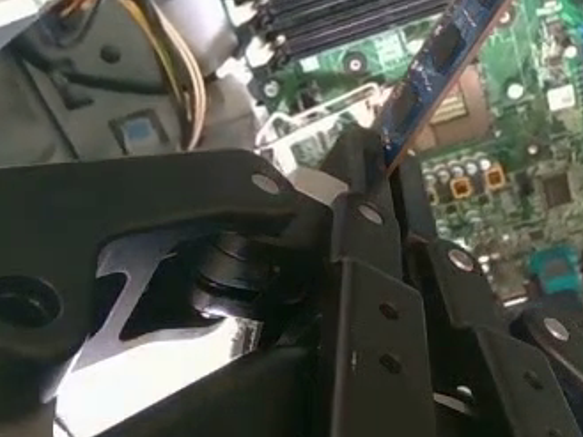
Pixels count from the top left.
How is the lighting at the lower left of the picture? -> Very bright and overexposed
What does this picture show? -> A black robotic gripper holds a blue circuit board stick above a green motherboard, with some coloured wires off to one side.
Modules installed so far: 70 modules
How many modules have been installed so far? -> 70 modules
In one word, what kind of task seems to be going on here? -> Assembly
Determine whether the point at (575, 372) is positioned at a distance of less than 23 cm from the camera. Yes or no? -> Yes
